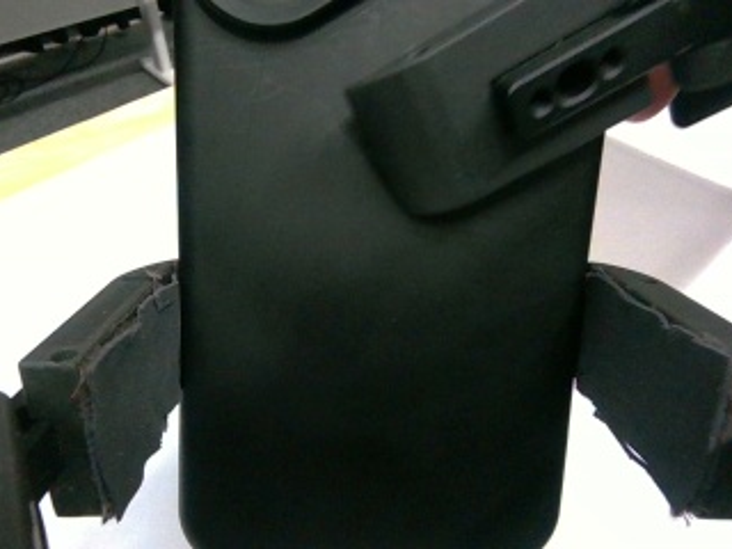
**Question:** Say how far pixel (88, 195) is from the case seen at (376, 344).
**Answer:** 33.5 cm

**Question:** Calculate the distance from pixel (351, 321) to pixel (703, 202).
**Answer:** 22.2 cm

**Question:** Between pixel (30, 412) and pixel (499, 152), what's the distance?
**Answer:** 7.2 cm

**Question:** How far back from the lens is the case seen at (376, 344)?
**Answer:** 8.7 cm

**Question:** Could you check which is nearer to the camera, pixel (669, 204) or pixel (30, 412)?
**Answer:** pixel (30, 412)

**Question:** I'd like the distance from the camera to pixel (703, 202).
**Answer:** 23.8 cm

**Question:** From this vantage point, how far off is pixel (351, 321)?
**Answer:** 8.7 cm

